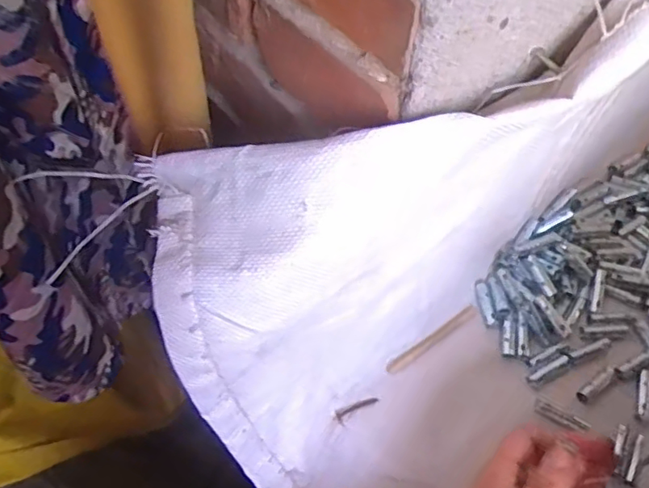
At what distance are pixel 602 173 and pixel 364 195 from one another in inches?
15.59

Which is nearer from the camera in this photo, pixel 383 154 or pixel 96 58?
pixel 383 154

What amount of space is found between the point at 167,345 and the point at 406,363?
23.0 centimetres

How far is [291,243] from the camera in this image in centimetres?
27.8

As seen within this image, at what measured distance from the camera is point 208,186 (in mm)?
296

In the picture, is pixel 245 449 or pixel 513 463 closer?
pixel 513 463

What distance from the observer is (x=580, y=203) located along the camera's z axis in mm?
542

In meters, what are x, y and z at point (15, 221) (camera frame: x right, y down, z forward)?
(-0.169, -0.012, 0.324)

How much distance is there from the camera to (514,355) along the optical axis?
0.480m

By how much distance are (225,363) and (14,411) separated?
2.328 ft

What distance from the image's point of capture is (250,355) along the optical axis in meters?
0.329

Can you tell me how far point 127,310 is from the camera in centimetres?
61.0

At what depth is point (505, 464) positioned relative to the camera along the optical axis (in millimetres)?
352

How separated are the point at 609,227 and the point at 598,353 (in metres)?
0.117

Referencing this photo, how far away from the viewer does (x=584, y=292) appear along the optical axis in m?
0.510

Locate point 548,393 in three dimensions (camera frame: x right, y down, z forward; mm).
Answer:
(175, 116, 460)

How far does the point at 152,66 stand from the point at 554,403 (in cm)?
37.4

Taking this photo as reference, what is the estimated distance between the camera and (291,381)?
0.402 metres

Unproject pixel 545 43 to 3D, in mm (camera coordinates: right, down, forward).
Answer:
(112, -102, 300)

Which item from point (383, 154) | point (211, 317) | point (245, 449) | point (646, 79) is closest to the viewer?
point (383, 154)

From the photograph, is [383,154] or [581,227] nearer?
[383,154]

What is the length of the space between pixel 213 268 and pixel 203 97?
11.3 cm

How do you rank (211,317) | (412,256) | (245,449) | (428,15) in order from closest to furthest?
(428,15) → (211,317) → (412,256) → (245,449)
